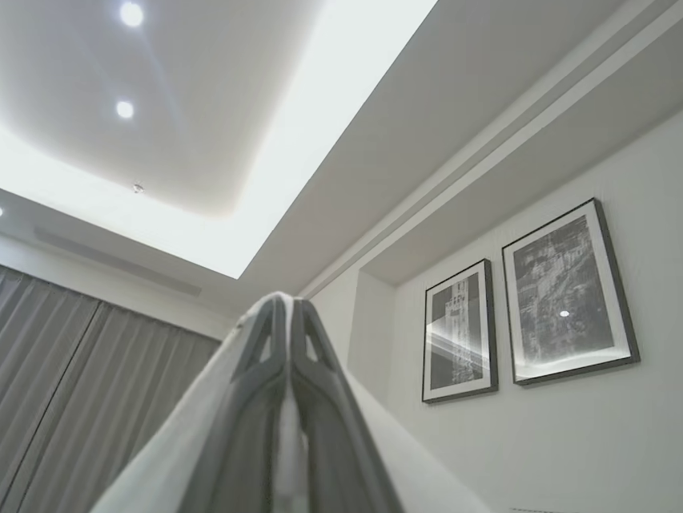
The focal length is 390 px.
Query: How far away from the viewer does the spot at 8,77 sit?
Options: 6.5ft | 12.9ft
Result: 6.5ft
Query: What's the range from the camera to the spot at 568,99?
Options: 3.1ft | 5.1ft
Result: 5.1ft
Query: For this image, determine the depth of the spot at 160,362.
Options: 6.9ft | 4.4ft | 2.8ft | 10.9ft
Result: 10.9ft
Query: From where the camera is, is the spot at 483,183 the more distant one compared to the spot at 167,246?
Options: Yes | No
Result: No
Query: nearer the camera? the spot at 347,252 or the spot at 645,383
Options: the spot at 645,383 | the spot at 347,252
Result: the spot at 645,383
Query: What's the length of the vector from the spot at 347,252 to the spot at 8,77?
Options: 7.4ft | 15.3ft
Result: 7.4ft
